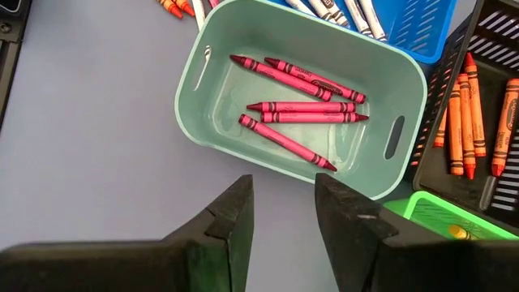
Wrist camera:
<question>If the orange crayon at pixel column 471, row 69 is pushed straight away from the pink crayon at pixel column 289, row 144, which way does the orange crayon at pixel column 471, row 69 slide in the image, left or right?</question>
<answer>right</answer>
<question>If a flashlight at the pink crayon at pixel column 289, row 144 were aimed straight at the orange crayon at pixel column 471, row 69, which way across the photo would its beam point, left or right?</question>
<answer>right</answer>
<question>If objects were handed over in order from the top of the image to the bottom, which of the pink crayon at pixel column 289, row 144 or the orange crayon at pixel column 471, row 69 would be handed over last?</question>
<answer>the pink crayon</answer>
